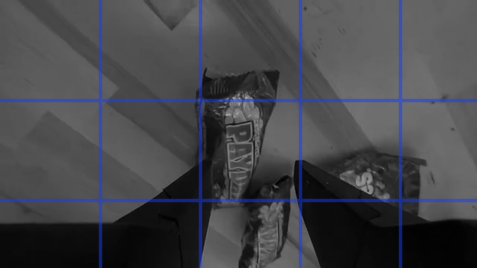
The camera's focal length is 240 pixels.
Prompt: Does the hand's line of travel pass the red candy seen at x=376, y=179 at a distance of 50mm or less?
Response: No

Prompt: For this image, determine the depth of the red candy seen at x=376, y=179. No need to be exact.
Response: About 155mm

